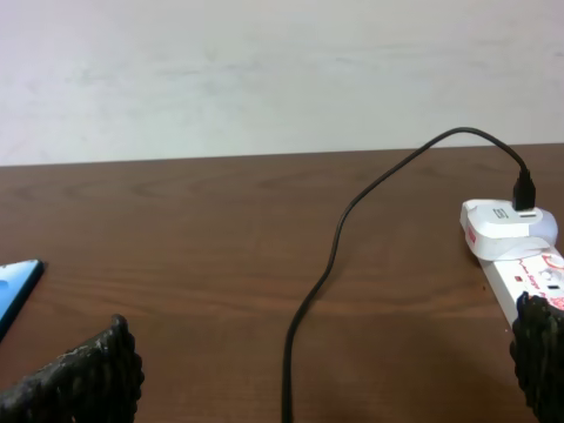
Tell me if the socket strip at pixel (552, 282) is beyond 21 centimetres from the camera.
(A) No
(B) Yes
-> (B) Yes
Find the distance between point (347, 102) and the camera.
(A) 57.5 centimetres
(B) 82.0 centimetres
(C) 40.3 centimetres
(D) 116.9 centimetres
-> (A) 57.5 centimetres
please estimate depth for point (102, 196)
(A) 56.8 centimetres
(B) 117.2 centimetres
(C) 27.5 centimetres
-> (A) 56.8 centimetres
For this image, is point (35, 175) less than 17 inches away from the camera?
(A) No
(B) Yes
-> (A) No
